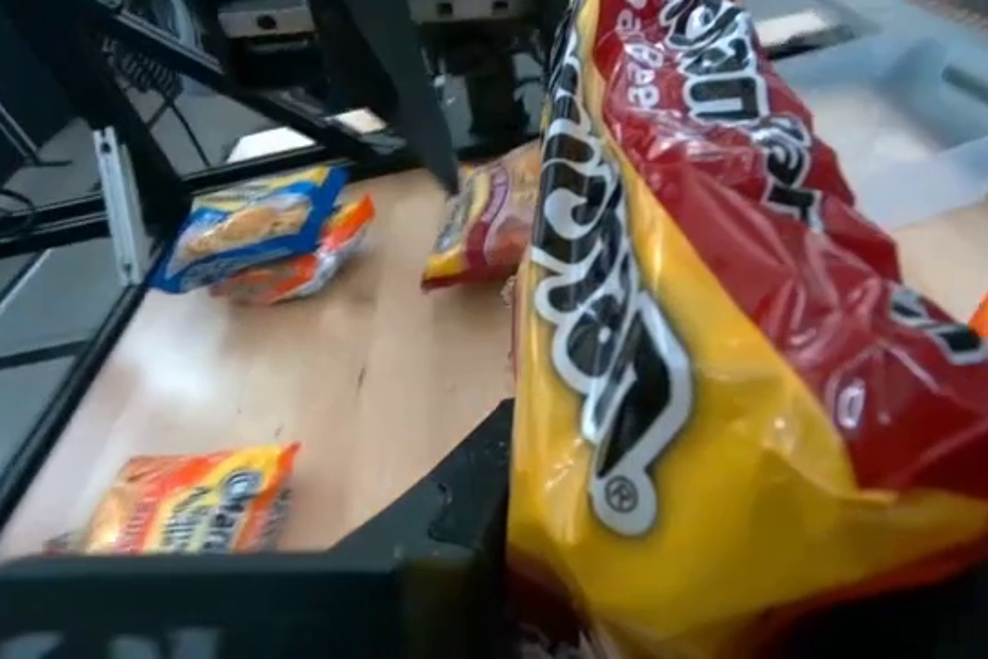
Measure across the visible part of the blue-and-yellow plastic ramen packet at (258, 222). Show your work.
Real size: about 13.6 cm
Edges: (170, 251), (338, 197)
Size in pixels = sqrt((338 - 170)^2 + (251 - 197)^2) = 176 px
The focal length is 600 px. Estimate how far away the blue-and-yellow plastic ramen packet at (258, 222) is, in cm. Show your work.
Depth = focal length * real size / size in pixels = 600 * 13.6 / 176 = 46.4 cm
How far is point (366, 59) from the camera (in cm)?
20.8
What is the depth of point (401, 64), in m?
0.200
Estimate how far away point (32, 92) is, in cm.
304.5
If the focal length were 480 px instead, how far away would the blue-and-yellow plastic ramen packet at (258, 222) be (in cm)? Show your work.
Depth = focal length * real size / size in pixels = 480 * 13.6 / 176 = 37.1 cm
